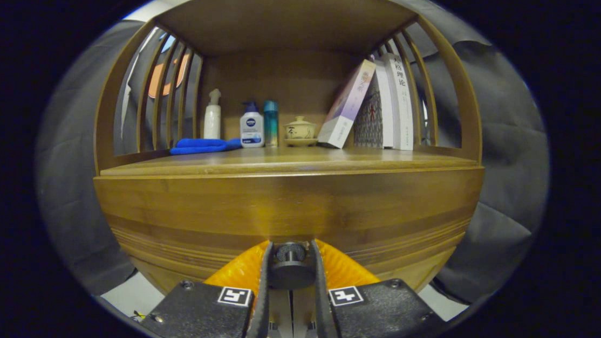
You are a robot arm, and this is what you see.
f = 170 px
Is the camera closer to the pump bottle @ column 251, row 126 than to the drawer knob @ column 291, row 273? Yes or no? No
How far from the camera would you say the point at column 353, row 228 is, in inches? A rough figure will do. 5 in
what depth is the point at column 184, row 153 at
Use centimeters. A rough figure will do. 31 cm
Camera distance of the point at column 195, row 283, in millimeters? 56 mm
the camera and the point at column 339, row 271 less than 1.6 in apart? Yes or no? No
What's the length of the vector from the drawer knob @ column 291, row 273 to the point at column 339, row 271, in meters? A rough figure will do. 0.03 m
